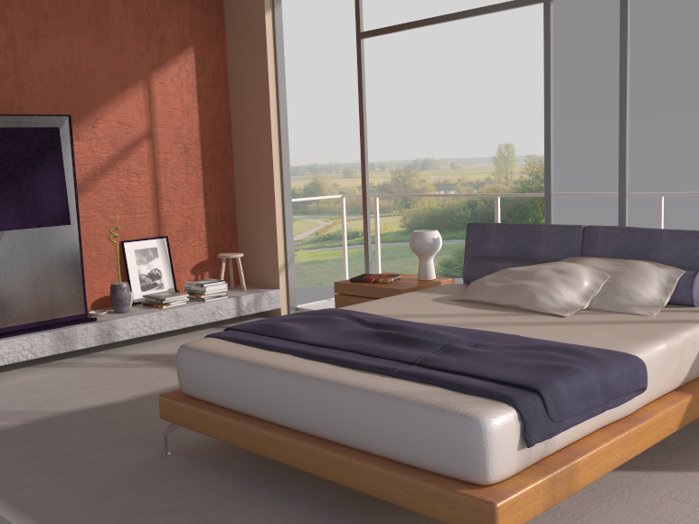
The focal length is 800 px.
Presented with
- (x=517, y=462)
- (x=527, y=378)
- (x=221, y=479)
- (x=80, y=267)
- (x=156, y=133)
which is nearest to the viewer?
(x=517, y=462)

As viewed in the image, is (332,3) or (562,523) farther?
(332,3)

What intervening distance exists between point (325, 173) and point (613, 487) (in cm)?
2113

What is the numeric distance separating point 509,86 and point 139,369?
20.7 m

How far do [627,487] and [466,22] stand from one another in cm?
2232

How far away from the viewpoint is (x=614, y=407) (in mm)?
3145

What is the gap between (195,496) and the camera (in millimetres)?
3418

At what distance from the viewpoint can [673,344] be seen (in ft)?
11.8

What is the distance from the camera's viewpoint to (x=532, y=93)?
80.5 ft

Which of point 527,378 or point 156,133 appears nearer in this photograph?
point 527,378

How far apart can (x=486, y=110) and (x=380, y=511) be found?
73.2 feet

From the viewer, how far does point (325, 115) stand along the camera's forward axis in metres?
23.9

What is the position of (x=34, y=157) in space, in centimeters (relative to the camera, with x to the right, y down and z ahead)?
(-230, -77, 578)

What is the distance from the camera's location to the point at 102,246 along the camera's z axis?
21.9 ft

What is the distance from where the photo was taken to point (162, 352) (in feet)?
20.2

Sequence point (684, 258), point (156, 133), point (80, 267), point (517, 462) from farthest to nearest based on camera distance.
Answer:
point (156, 133) → point (80, 267) → point (684, 258) → point (517, 462)

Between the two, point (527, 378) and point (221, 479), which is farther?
point (221, 479)

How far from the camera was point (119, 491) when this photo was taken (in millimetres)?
3487

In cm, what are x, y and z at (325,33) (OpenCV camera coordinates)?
(-70, -670, 2367)

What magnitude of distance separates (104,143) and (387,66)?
18.3m

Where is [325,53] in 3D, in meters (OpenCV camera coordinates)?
(-0.70, -6.13, 23.73)

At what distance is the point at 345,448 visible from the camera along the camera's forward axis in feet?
10.1

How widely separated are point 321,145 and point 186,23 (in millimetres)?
16955
